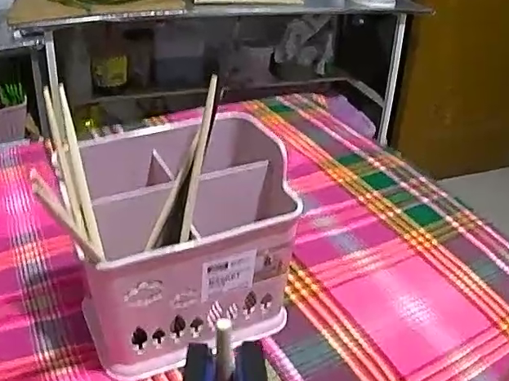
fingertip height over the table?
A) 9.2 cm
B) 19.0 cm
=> B
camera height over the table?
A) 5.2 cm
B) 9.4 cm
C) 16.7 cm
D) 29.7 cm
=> D
